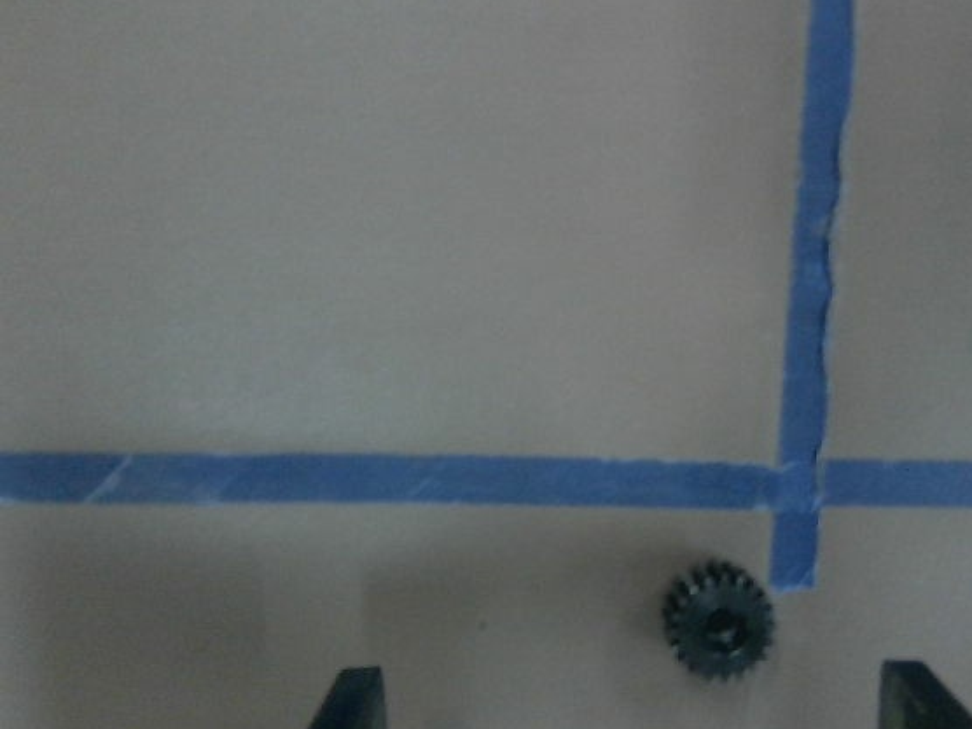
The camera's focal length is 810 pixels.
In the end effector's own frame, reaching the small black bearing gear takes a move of 19 mm to the right, 10 mm up and 9 mm forward.
